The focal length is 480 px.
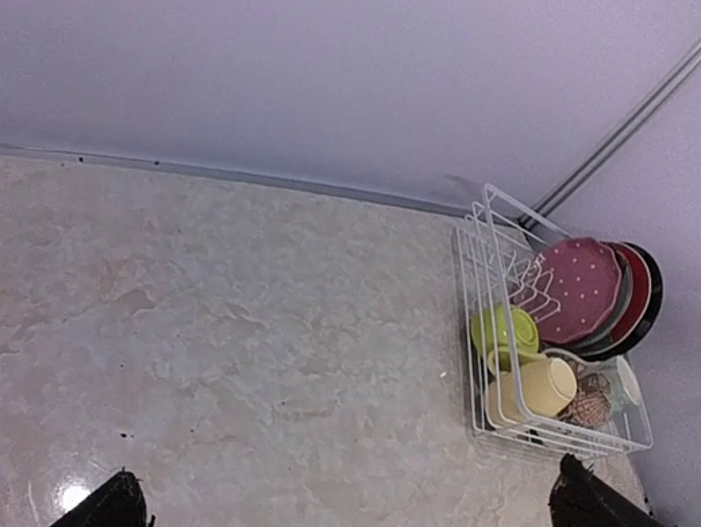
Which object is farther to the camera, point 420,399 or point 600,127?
point 600,127

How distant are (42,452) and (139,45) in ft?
1.371

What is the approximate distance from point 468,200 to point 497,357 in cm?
41.3

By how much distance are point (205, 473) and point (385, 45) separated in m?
0.520

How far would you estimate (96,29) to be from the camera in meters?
0.411

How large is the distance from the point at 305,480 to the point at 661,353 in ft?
2.349

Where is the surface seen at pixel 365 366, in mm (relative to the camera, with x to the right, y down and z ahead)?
(18, 122, 557)

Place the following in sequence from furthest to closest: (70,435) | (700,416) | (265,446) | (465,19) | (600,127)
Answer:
(600,127) > (700,416) > (465,19) > (265,446) > (70,435)

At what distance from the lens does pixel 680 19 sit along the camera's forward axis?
615 mm

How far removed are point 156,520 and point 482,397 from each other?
0.416 metres

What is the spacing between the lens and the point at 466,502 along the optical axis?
1.667 ft

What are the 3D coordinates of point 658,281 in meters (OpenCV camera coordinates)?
(0.489, 0.029, 0.650)

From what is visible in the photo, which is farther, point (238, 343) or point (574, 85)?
point (574, 85)

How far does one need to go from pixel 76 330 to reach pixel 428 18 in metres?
0.530

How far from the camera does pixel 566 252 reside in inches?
29.69

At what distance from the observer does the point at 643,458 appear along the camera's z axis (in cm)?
74.3

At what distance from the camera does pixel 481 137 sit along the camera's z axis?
75.8 centimetres

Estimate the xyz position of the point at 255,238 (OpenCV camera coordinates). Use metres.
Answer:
(-0.118, -0.031, 0.589)

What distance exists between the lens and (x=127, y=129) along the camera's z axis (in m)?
0.541

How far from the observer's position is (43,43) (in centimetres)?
39.8

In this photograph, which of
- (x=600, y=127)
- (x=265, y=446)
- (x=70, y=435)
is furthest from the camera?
(x=600, y=127)

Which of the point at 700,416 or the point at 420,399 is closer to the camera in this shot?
the point at 420,399

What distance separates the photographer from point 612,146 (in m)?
0.863
